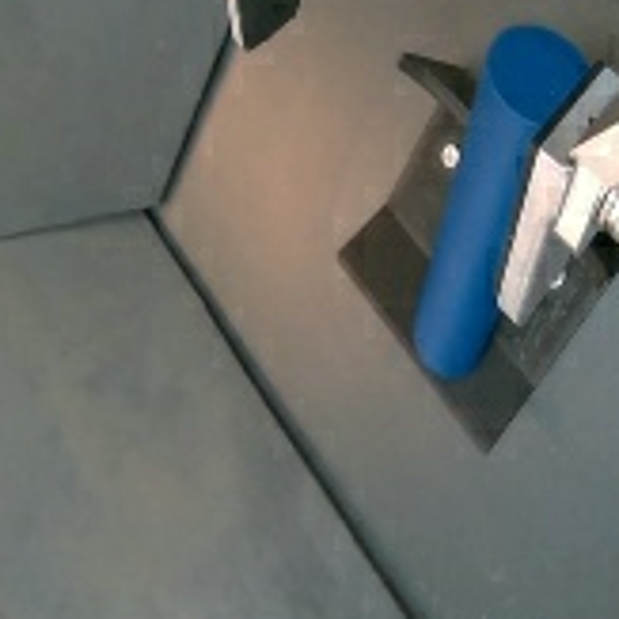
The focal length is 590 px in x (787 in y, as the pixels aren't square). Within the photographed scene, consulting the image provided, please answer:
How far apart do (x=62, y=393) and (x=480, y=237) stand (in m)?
0.337

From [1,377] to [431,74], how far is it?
1.189ft

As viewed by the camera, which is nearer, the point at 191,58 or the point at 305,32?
the point at 305,32

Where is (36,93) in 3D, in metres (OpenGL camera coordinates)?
(-0.200, 0.119, -0.439)

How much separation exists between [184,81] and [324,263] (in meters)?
0.148

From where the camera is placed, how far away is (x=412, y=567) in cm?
39.8

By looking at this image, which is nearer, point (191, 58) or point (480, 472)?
point (480, 472)

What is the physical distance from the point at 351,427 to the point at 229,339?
0.115 m

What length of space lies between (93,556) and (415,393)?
23.2cm

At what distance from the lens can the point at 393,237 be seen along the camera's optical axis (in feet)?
1.167

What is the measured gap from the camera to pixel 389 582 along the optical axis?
1.345 feet

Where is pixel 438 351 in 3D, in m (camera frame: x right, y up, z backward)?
(0.067, -0.016, -0.306)

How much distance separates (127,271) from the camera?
1.579 feet

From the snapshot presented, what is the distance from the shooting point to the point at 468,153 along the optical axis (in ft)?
0.747

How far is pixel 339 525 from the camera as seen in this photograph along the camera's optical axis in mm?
414

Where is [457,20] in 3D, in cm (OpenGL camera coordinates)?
(8.5, 12.4, -32.7)

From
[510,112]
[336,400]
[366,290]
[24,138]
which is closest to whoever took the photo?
[510,112]

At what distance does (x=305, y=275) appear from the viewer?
0.415 metres

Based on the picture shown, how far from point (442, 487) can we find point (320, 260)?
137 mm

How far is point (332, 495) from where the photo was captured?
428mm

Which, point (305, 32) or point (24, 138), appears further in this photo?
point (24, 138)

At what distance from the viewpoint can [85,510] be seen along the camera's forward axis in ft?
1.406

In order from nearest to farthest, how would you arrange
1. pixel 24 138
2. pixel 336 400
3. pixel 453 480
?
pixel 453 480 < pixel 336 400 < pixel 24 138
